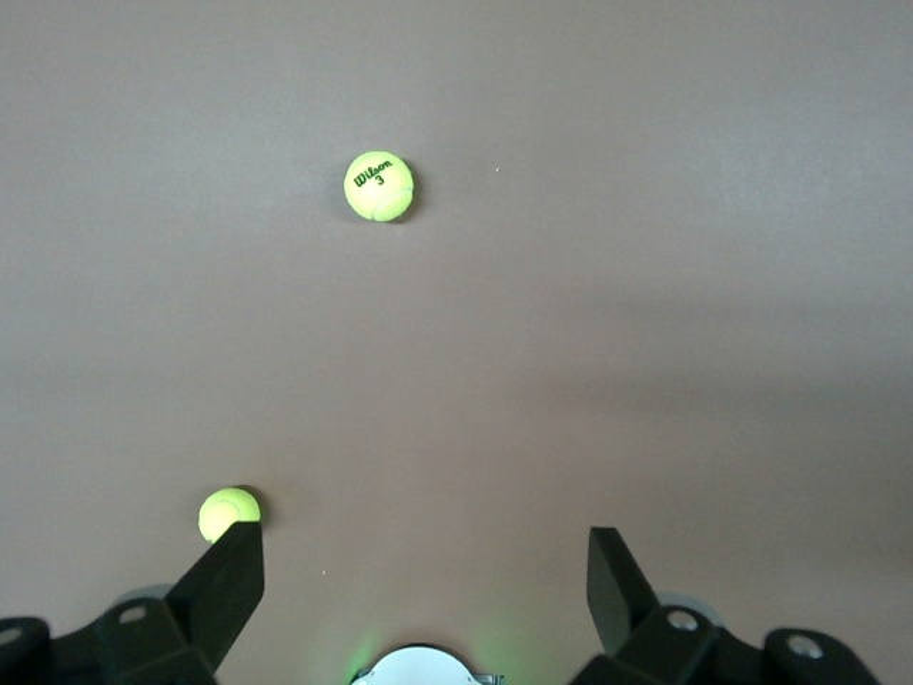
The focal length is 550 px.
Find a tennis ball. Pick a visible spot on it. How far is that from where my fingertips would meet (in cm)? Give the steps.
Where the fingertips would meet: pixel (426, 557), depth ≈ 16.4 cm
Tennis ball: pixel (378, 184), depth ≈ 53.3 cm
Ahead = object depth − fingertip depth = 53.3 − 16.4 = 36.9 cm
Right of the fingertips ≈ -6.9 cm
Down from the fingertips ≈ -22.0 cm
Straight-line distance = √(ahead² + right² + down²) = √(36.9² + (-6.9)² + (-22.0)²) = 43.5 cm
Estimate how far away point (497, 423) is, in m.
0.644
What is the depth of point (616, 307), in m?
0.612
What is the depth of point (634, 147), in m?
0.576
